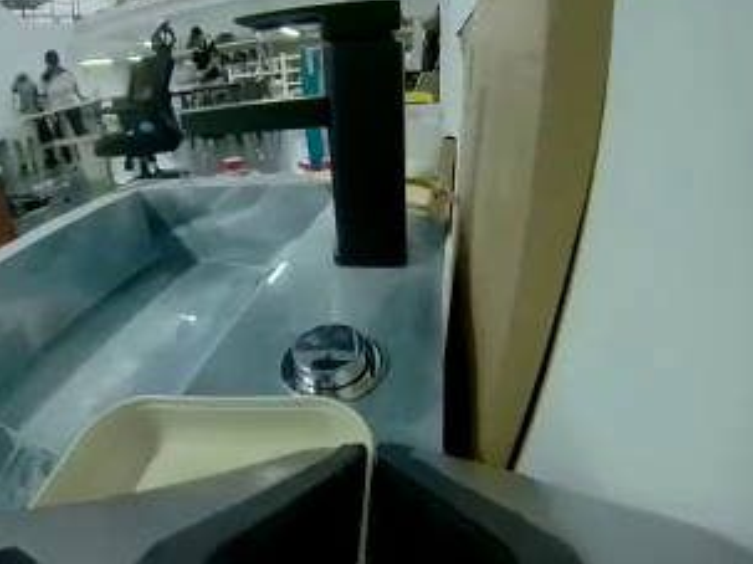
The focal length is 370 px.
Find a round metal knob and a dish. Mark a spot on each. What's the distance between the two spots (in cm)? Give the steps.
Round metal knob: pixel (329, 356), depth ≈ 17.7 cm
Dish: pixel (202, 448), depth ≈ 15.5 cm
Gap across the image ≈ 7.3 cm
Depth gap = 17.7 - 15.5 = 2.2 cm
Straight-line distance = sqrt(gap across the image^2 + depth gap^2) = sqrt(7.3^2 + 2.2^2) = 7.6 cm
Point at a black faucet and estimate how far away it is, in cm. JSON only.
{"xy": [364, 132], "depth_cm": 22.3}
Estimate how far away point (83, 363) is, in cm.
34.7
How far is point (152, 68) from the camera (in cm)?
215.6
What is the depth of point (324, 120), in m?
0.23
